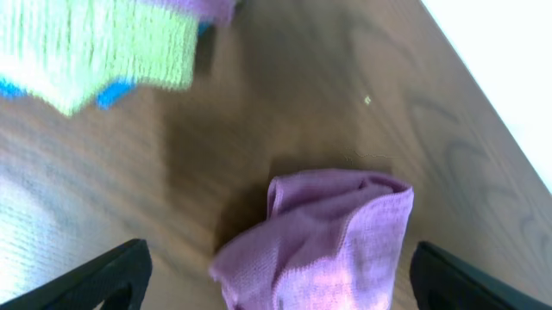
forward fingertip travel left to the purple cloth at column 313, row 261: 2.8 inches
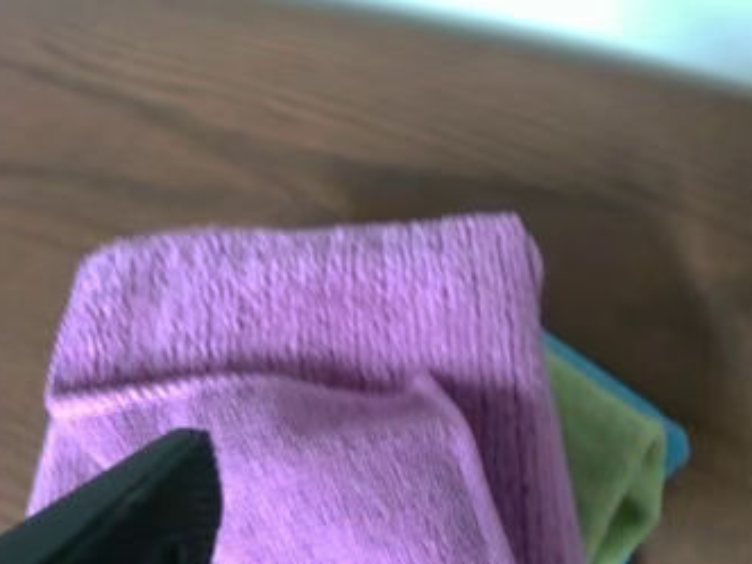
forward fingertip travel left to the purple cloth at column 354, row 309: 3.7 inches
